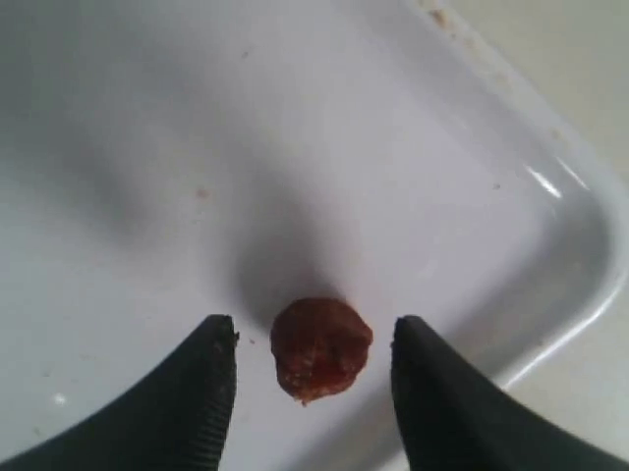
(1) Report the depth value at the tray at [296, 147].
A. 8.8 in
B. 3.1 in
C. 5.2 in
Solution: C
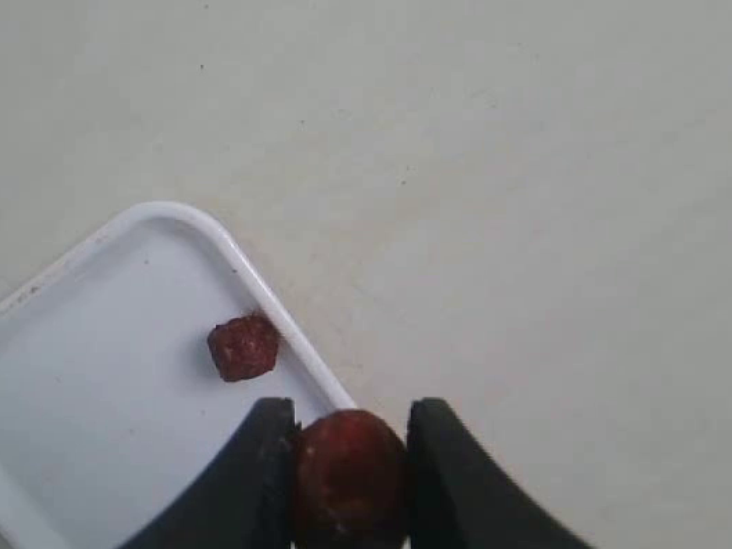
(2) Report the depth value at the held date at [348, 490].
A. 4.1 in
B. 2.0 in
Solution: A
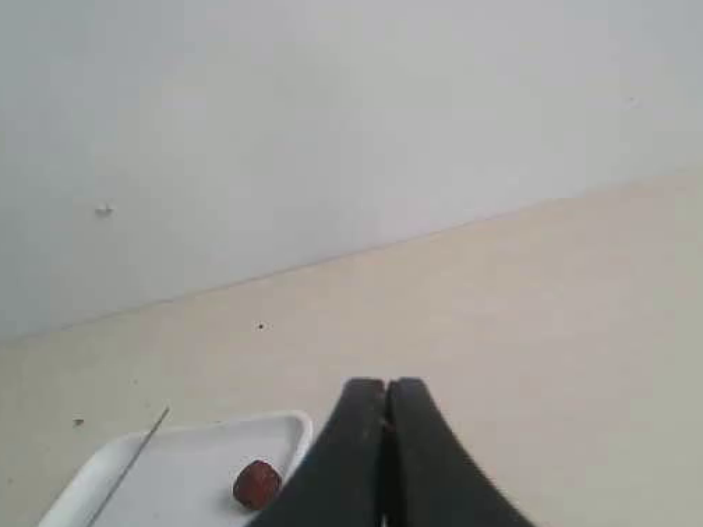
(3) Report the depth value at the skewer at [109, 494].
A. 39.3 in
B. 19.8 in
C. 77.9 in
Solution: B
